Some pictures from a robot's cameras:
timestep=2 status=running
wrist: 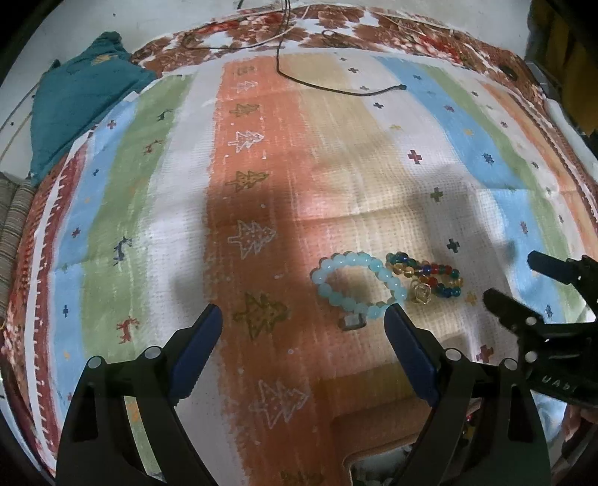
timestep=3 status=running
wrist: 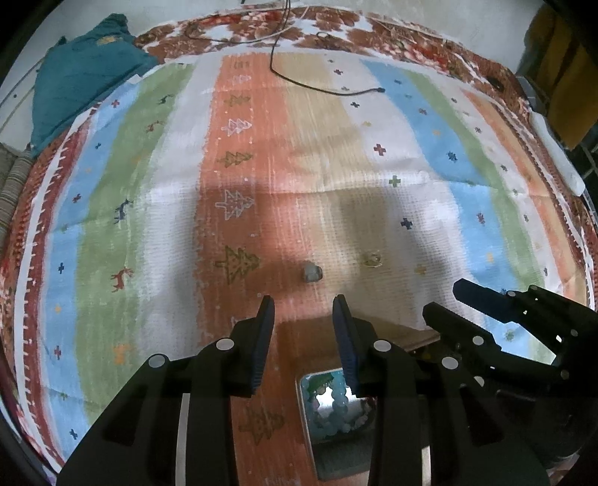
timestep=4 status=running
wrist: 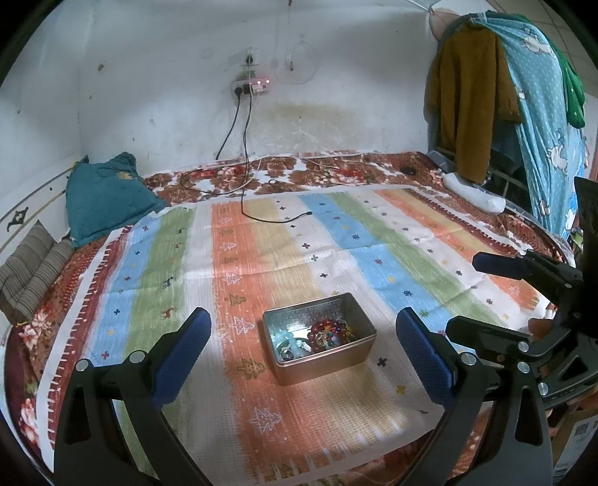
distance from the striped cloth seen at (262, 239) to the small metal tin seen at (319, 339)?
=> Somewhere around 32.7 centimeters.
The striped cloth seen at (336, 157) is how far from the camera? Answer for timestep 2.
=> The striped cloth seen at (336, 157) sits about 22.9 centimeters away.
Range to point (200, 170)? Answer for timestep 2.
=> I'd say 22.3 centimeters.
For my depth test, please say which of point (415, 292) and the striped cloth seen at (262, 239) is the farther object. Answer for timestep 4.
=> The striped cloth seen at (262, 239) sits farther back.
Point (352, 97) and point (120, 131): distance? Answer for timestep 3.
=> approx 40.4 centimeters
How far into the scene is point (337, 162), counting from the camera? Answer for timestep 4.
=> Its depth is about 108.9 centimeters.
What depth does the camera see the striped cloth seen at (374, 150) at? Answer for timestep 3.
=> The camera is 27.8 centimeters from the striped cloth seen at (374, 150).
